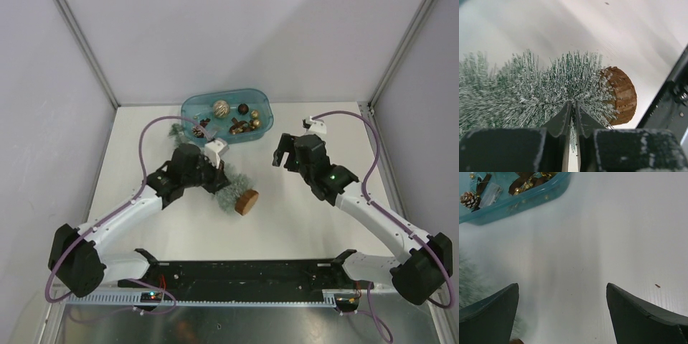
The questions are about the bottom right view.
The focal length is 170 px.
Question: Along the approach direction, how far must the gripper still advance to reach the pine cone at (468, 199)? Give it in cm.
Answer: roughly 35.1 centimeters

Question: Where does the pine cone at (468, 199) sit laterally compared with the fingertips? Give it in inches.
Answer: left 9.8 inches

